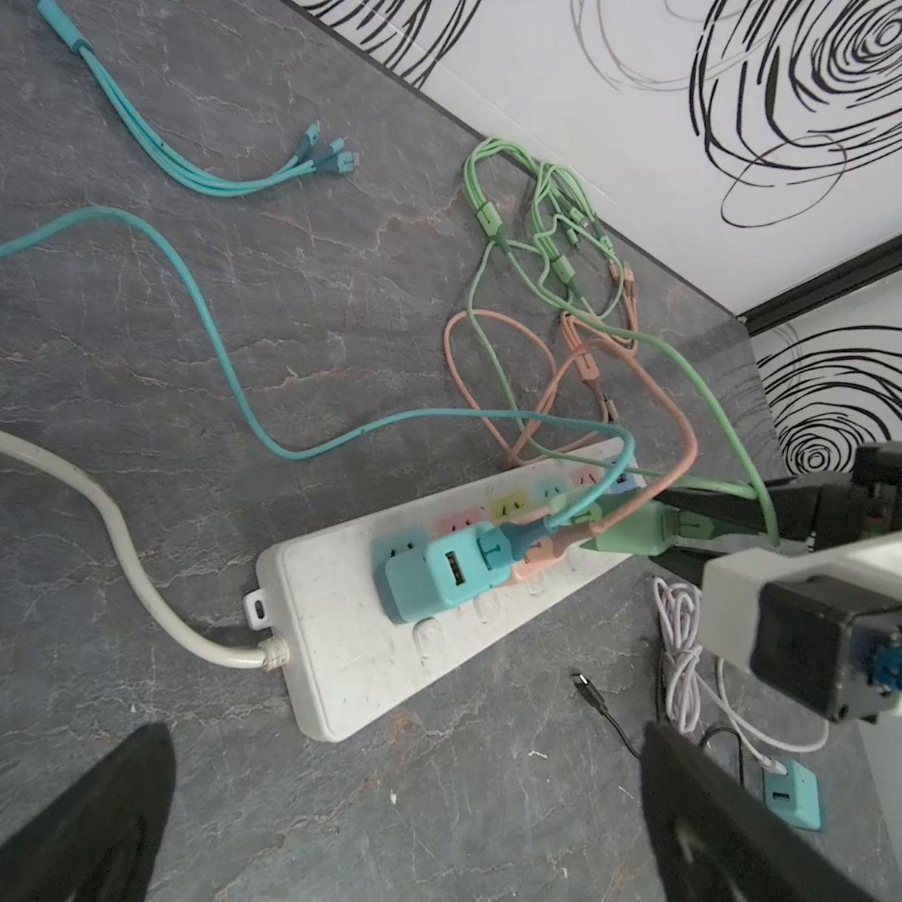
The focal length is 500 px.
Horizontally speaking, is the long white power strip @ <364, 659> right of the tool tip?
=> No.
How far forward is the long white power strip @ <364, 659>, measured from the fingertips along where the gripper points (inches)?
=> 3.6 in.
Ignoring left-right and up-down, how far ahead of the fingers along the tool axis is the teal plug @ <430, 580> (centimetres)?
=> 9.6 cm.
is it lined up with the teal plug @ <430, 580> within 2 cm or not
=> No.
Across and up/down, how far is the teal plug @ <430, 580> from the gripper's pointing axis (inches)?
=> 0.4 in right and 1.8 in down.
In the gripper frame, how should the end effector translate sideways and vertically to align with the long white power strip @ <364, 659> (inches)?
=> 0.7 in left and 3.2 in down.
